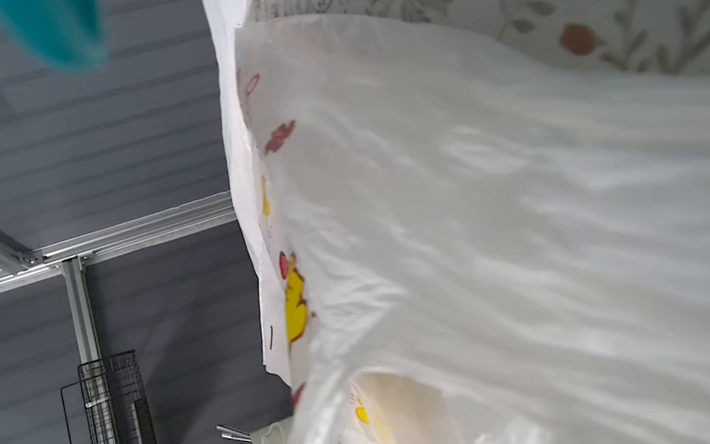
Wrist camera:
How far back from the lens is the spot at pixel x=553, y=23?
0.112 m.
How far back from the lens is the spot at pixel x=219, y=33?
0.384 m.
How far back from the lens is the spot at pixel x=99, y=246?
0.799 m.
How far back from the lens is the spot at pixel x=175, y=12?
0.458 m.
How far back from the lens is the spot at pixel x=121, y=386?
0.728 m.
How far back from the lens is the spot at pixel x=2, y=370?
0.696 m.
